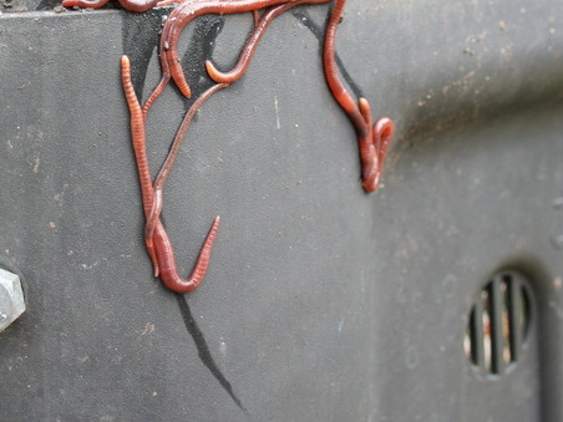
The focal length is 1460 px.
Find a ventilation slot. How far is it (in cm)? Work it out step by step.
Location: (498, 324)
Opposite edges: (486, 374), (511, 273)
Apparent span = √((511 - 486)² + (374 - 273)²) = 104 px
True span ≈ 3.3 cm
Depth = focal length · true span / apparent span = 1460 · 3.3 / 104 = 46.3 cm
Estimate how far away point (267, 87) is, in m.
0.378
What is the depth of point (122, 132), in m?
0.363
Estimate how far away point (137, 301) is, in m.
0.368
